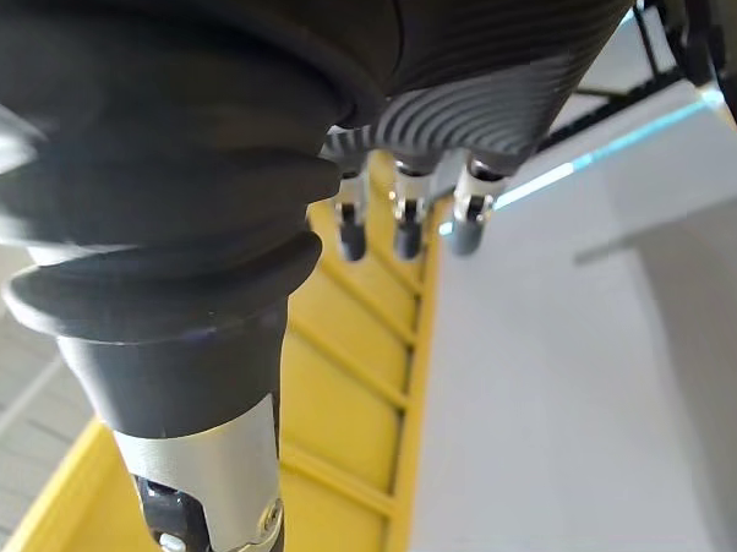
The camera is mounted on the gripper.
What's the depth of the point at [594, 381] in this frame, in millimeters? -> 775 mm.
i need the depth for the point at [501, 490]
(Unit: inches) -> 29.9 in.
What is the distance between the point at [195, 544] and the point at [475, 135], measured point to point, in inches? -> 4.8 in.
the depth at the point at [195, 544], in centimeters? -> 8.6 cm.
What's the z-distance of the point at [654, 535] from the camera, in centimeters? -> 56.6 cm.
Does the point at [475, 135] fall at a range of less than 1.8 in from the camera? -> Nope.
